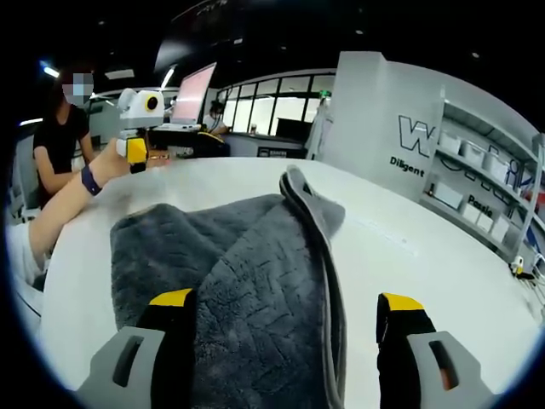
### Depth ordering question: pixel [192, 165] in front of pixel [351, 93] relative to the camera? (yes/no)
Yes.

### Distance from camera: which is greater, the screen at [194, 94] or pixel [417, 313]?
The screen at [194, 94] is more distant.

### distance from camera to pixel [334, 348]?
Roughly 3.8 in.

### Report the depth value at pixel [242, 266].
It's roughly 5.3 in from the lens.

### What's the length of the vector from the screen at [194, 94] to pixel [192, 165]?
That's roughly 11.5 in.

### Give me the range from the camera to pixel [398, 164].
Pixel [398, 164] sits about 79.9 in away.

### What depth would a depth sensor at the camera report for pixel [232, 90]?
About 200.5 in from the camera.

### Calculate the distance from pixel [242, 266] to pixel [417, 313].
About 5.0 in, straight-line.

